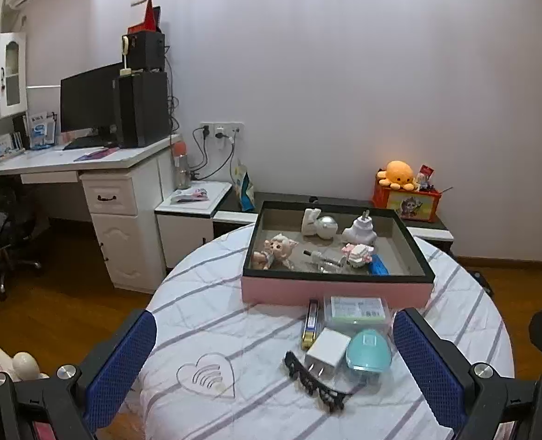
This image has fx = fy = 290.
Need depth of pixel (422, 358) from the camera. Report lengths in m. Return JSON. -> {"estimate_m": 0.08}
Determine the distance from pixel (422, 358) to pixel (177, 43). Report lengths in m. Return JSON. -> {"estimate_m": 1.68}
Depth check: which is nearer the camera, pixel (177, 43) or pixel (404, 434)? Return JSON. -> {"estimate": "pixel (404, 434)"}
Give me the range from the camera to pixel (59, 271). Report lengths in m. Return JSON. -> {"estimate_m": 1.48}
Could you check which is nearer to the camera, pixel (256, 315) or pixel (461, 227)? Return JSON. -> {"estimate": "pixel (256, 315)"}
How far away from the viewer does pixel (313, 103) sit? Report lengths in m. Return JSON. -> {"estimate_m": 1.37}
